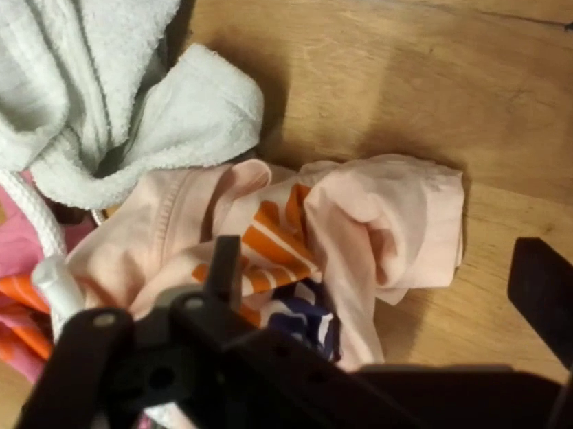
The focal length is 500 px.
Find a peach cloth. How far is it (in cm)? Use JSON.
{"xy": [352, 224], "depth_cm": 23.5}
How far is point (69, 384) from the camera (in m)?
0.089
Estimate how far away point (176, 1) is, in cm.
25.1
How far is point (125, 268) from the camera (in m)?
0.224
